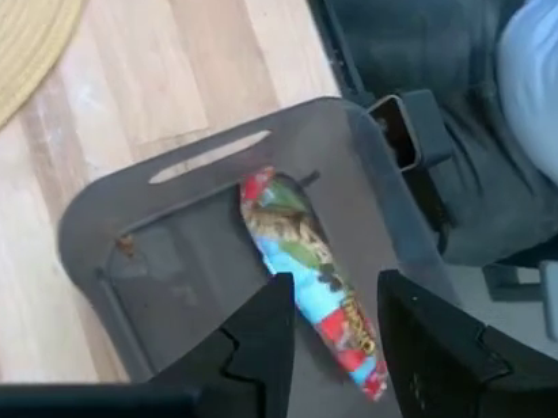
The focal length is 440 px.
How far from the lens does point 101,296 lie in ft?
0.71

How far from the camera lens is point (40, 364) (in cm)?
20.6

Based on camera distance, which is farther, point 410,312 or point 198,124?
point 198,124

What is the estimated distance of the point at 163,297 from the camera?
22.8 centimetres

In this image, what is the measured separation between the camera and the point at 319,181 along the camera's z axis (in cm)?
25.8

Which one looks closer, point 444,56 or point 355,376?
point 355,376

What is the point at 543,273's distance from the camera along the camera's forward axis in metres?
0.49

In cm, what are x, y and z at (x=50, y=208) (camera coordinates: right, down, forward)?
(-11.2, 0.0, 21.8)

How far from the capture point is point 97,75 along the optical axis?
0.24 m

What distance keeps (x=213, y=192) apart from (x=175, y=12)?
0.359ft

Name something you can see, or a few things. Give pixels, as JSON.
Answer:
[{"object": "near-middle grey tray", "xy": [113, 217]}]

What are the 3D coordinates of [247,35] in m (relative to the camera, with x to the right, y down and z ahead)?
(-0.019, -0.107, 0.271)

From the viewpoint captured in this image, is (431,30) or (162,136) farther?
(431,30)

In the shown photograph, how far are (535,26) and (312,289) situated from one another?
53.8cm

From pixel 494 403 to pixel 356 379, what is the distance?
19.6cm

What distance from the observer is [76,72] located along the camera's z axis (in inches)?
9.22

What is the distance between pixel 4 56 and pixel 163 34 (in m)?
0.08

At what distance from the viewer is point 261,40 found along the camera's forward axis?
0.897 feet
